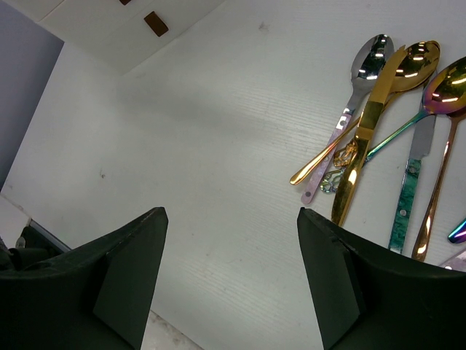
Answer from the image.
Input: Which way would a fan aimed from the silver spoon near <371, 58> at the brown drawer handle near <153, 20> push the air, right or left as seen by the camera?
Output: left
Input: To centre the brown drawer handle, which direction would be productive to pan, left or right?
Output: left
Input: Of the statements the gold spoon near <416, 68> is nearer or the brown drawer handle is nearer, regarding closeness to the lens, which one is an error?
Output: the brown drawer handle is nearer
